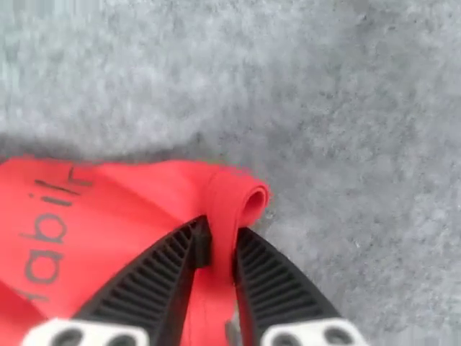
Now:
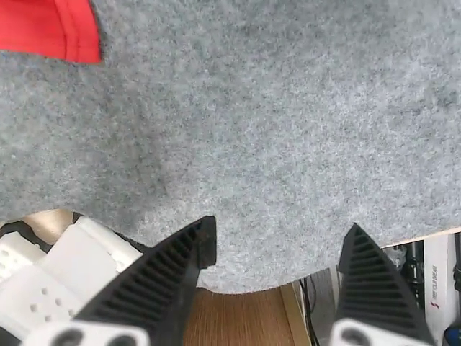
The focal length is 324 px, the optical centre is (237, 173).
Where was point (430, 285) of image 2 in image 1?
out of view
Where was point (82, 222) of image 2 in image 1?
out of view
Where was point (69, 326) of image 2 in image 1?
on the gripper
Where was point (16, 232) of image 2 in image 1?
out of view
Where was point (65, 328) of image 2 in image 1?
on the gripper
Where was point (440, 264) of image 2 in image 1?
out of view
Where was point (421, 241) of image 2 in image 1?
out of view
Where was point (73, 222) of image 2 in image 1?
out of view
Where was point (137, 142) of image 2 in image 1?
out of view
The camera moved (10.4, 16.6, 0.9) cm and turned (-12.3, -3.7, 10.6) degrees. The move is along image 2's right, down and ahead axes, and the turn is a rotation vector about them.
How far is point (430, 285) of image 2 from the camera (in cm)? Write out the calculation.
Same point in image 1: out of view, so can't triangulate
Depth ~ 101.5 cm
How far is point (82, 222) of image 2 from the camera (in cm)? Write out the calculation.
Same point in image 1: out of view, so can't triangulate
Depth ~ 22.3 cm
